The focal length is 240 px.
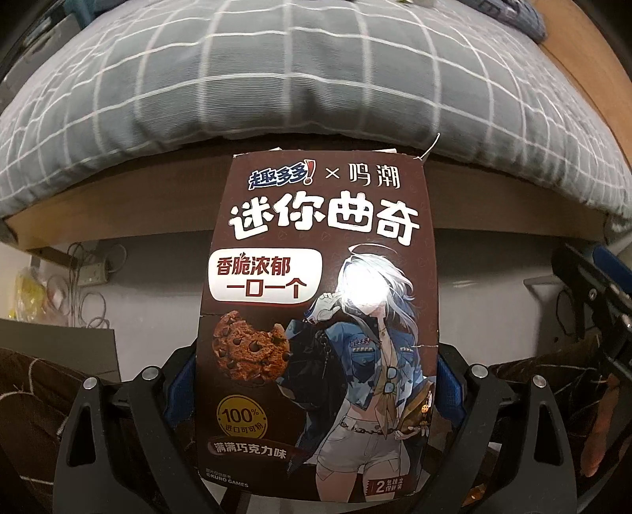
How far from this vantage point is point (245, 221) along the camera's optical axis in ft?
0.30

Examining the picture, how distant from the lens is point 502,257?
631mm

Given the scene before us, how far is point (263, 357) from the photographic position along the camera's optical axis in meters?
0.08

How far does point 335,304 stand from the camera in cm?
8.0

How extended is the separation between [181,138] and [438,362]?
17.9cm

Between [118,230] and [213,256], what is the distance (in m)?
0.35

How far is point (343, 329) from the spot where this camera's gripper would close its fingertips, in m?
0.06

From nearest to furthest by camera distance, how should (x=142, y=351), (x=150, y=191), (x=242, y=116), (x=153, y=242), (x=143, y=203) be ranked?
(x=242, y=116) < (x=150, y=191) < (x=143, y=203) < (x=142, y=351) < (x=153, y=242)

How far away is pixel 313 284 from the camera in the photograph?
3.26 inches

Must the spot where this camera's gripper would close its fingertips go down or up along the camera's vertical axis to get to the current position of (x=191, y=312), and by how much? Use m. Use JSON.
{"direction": "down", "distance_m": 0.094}

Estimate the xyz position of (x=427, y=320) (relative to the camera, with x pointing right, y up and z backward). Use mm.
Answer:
(40, -21, -76)

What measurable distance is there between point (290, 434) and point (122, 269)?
0.72m

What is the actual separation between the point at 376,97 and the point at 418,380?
5.59 inches

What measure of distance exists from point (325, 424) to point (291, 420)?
0.01m

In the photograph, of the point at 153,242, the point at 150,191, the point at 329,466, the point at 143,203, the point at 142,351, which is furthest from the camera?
the point at 153,242

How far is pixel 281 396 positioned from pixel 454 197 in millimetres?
292

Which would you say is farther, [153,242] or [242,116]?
[153,242]

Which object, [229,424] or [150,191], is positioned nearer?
[229,424]

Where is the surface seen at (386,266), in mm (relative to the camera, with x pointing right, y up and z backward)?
(26, -2, -83)

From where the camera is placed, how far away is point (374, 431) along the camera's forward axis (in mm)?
65

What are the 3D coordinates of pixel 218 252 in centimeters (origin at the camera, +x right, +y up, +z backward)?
(-3.7, 0.3, -8.9)

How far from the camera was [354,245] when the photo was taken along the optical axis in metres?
0.09

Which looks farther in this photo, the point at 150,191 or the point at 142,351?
the point at 142,351

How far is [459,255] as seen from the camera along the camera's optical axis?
619 millimetres

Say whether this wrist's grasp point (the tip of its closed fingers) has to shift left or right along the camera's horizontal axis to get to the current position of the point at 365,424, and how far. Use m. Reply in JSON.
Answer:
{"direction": "right", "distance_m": 0.018}

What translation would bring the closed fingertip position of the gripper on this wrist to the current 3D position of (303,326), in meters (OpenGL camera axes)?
(-0.003, 0.013, 0.052)

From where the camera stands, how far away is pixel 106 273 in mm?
518
